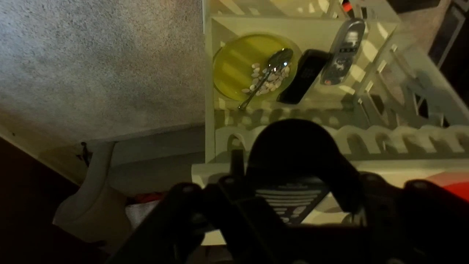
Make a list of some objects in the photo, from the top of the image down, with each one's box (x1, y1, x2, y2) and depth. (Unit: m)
gray remote control: [321, 18, 365, 85]; 0.545 m
yellow plate: [213, 34, 302, 102]; 0.596 m
metal spoon: [238, 48, 293, 110]; 0.568 m
black remote control: [277, 49, 330, 104]; 0.579 m
beige sofa: [53, 127, 205, 253]; 1.933 m
red object: [134, 193, 164, 203]; 2.064 m

